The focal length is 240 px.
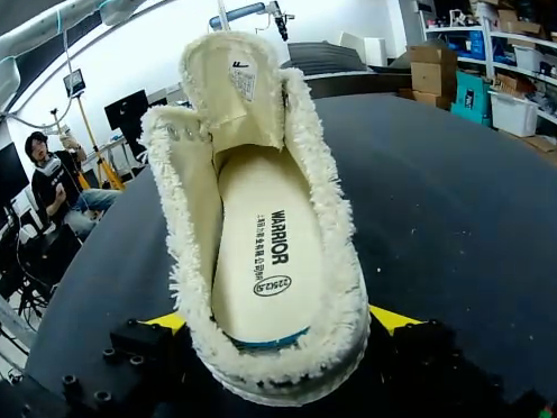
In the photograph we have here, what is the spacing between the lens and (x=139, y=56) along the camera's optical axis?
7.385ft

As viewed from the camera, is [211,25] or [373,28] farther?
[373,28]

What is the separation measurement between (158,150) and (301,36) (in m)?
3.20

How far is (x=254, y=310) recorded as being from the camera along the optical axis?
80 mm

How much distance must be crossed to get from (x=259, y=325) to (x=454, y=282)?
10.6 cm

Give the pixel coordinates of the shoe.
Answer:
[275,362]

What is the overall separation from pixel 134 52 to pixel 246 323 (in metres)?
3.58

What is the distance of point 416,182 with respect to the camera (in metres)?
0.19

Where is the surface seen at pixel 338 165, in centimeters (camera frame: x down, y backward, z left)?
(-4.6, -24.3, -6.4)

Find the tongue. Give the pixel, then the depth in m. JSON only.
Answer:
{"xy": [233, 92], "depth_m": 0.136}

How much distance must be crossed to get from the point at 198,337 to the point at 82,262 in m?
0.23

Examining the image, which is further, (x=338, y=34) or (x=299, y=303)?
(x=338, y=34)

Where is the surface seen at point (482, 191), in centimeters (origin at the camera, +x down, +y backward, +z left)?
(-1.9, -15.7, -18.8)

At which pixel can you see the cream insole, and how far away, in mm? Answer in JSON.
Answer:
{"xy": [262, 255], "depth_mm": 104}

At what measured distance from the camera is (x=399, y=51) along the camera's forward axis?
2.45m

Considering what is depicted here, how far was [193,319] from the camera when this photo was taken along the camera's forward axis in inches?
2.49

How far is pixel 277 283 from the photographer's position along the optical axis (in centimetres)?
8.9

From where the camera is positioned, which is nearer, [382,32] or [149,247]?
[149,247]

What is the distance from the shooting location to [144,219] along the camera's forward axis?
229mm

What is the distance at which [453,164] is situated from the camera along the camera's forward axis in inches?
8.13
